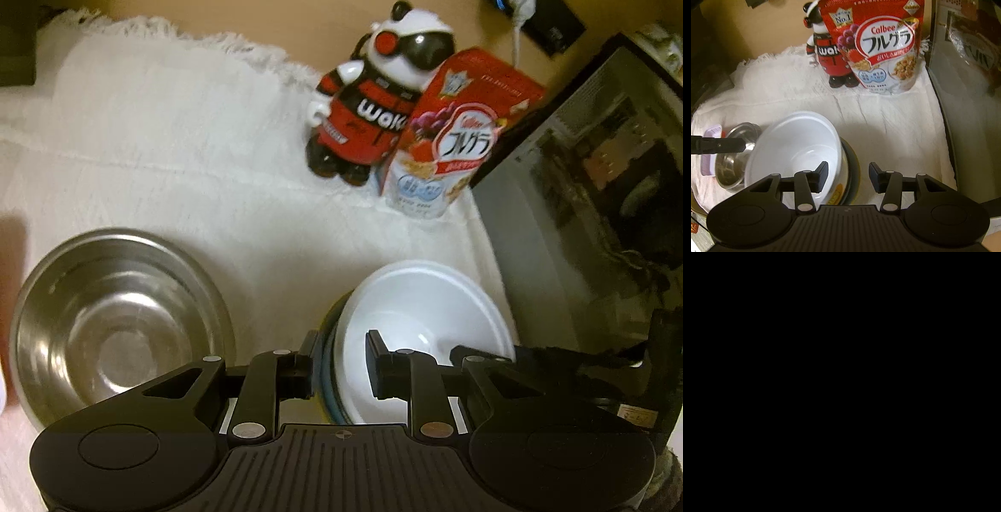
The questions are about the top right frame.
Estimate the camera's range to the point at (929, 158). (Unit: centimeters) 22.8 centimeters
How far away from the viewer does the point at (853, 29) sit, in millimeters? 228 millimeters
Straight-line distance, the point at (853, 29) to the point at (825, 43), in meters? 0.073 meters
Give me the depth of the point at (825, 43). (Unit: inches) 10.6 inches
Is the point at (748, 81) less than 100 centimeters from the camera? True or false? True
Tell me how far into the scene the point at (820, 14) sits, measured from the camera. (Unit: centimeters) 20.9 centimeters
